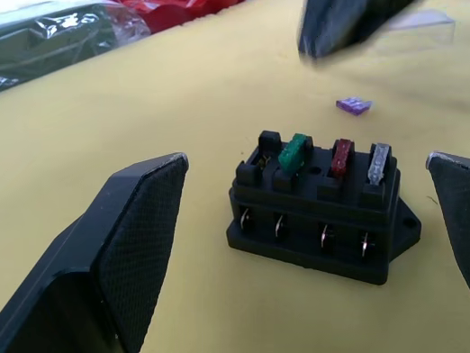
From what you can see, is the black fuse box at 315,210 too wide to fit between fingers opened to 40 mm? Answer yes or no. -> yes
Should the purple fuse be moved right or left so that it lands in the horizontal middle of the photo? -> left
Going by the picture alone, is the black fuse box at 315,210 up or down from the purple fuse? One word. -> down
